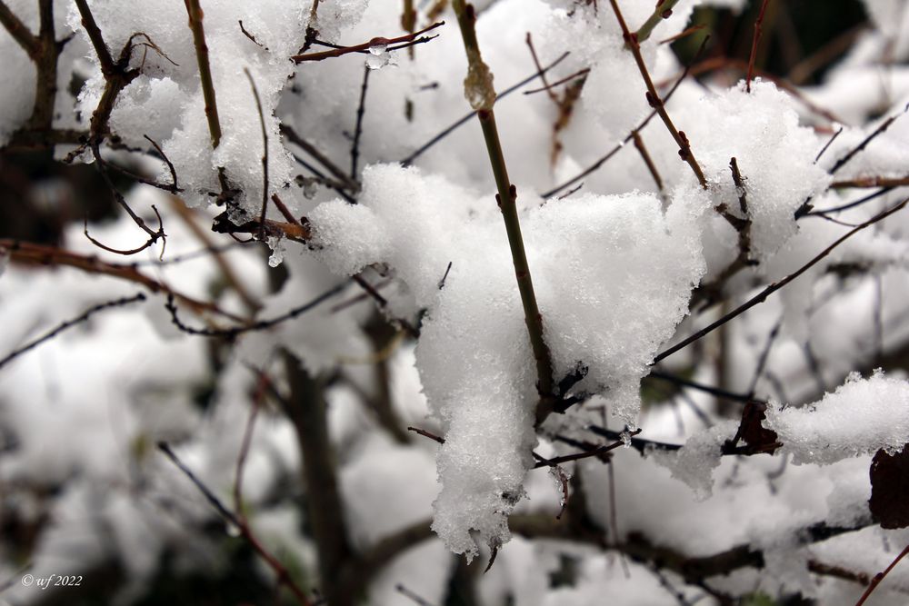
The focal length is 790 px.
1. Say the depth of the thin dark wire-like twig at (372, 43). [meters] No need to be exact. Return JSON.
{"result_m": 0.22}
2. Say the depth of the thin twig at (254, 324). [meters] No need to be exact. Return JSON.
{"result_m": 0.32}
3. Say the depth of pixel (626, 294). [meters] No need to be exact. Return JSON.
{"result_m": 0.22}
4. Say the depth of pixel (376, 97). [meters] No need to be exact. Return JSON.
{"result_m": 0.28}
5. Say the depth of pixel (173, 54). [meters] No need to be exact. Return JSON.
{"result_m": 0.22}
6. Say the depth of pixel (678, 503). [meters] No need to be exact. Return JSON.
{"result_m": 0.30}
